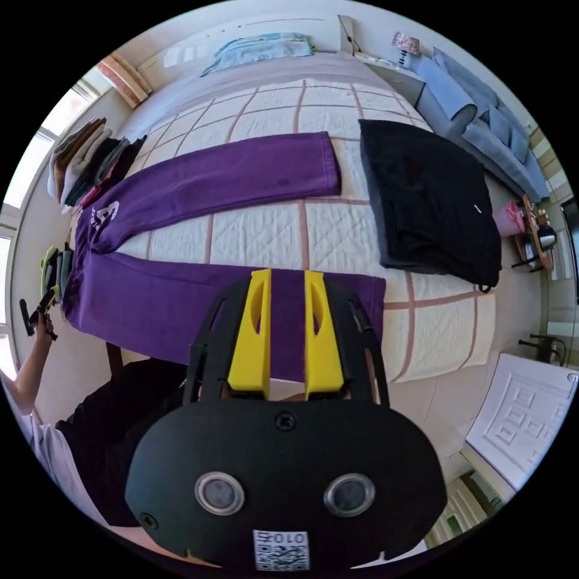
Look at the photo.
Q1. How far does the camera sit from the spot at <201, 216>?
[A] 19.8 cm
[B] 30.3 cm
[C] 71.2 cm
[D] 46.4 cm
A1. B

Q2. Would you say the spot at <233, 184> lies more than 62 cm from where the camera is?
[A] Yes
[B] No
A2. B

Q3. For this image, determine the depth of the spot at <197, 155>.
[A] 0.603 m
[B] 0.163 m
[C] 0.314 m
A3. C

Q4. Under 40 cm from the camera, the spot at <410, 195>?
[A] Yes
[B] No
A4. A

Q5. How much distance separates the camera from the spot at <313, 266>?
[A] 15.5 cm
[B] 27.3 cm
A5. B

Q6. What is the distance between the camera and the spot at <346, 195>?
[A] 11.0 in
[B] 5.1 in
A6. A

